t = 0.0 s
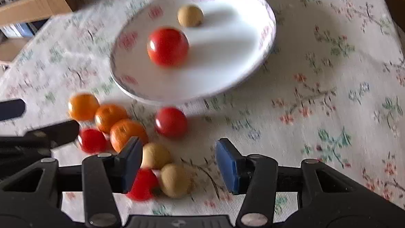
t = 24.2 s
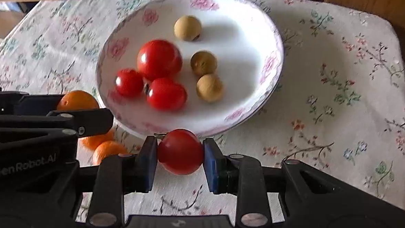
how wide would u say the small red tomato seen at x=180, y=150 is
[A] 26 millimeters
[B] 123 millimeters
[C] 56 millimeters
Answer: [A]
